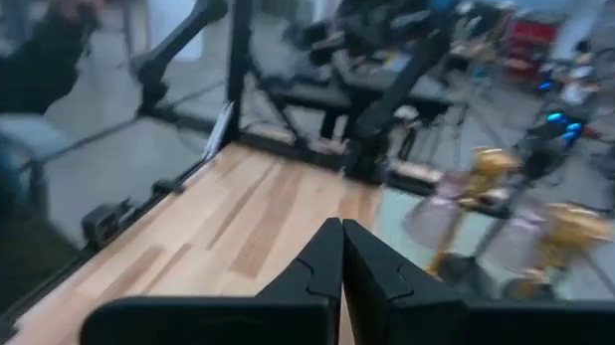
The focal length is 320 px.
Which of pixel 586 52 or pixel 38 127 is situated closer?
pixel 38 127

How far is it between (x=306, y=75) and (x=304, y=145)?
597mm

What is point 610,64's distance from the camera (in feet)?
13.405

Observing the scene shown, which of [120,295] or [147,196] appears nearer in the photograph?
[120,295]

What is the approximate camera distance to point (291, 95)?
1.161 m

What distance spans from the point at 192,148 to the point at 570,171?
472.7 cm

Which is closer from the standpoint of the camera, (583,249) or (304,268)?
(304,268)

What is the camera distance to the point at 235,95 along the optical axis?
0.808m

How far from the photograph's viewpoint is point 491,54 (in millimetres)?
4634

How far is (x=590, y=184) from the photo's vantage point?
3664 millimetres

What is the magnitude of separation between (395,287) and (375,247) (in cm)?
2.0

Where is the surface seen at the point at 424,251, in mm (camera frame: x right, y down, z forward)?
(144, 97, 395)

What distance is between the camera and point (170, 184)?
0.649 m

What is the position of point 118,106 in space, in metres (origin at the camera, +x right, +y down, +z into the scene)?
(-1.444, -0.503, 2.489)

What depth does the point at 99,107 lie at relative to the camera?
7.854ft

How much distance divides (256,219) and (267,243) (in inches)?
2.62

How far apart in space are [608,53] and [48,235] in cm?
581.0

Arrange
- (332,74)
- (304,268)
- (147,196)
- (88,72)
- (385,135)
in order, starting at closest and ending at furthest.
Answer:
(304,268), (147,196), (385,135), (332,74), (88,72)

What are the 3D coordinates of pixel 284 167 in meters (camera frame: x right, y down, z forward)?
(-0.059, -0.013, 0.824)

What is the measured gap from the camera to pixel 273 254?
55.3 centimetres

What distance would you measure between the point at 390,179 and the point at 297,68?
76.1cm

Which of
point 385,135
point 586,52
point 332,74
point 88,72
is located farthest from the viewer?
point 586,52

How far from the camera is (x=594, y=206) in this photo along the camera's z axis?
3.194m
